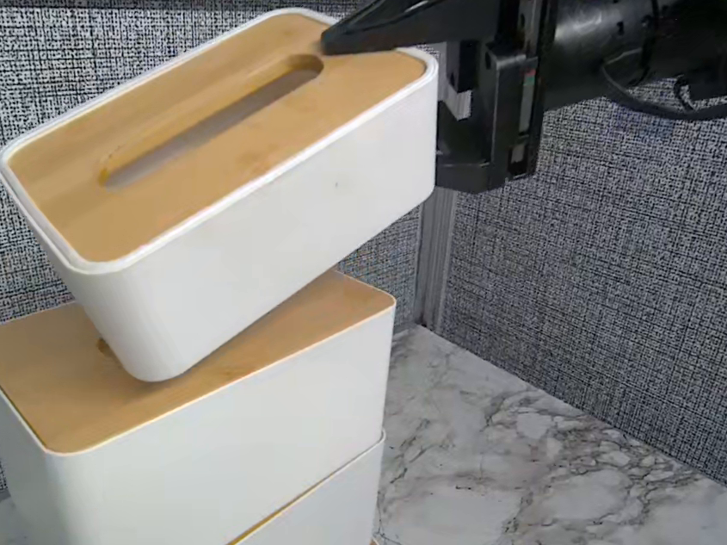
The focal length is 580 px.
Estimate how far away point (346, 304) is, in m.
0.328
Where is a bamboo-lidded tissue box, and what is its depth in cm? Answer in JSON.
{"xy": [197, 193], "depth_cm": 21.3}
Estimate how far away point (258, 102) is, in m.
0.266
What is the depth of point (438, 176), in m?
0.323
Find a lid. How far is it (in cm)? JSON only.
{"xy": [133, 164], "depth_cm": 24.8}
